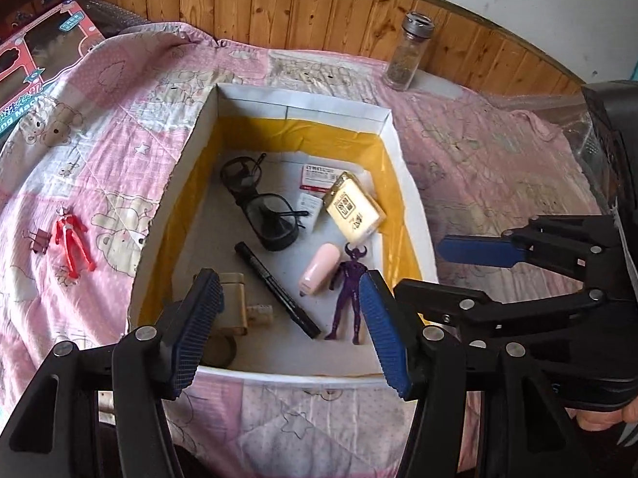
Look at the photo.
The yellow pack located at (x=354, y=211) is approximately 7.7 cm in width.
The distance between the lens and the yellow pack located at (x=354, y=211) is 34.4 cm.
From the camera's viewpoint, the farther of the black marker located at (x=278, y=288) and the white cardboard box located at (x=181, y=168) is the black marker.
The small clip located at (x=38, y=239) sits 29.1 cm from the camera.
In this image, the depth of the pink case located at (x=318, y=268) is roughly 30.2 cm.
